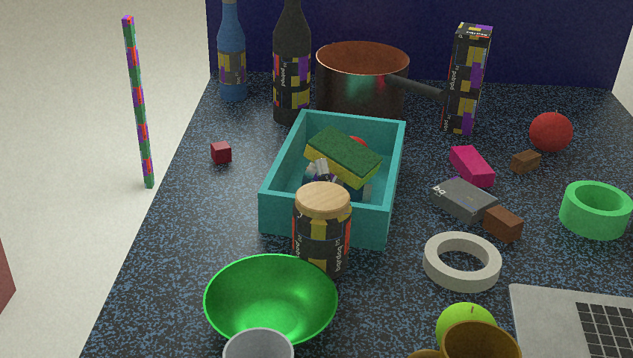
Guess how far the sponge at (343, 156) is from the lens.
About 101 cm from the camera.

What's the range from the camera to the block at (525, 162)?
113 cm, roughly.

Straight-line distance, the block at (525, 162) to the bottle at (231, 54)?
roughly 64 cm

what depth is pixel (72, 327) at
Roughly 202 cm.

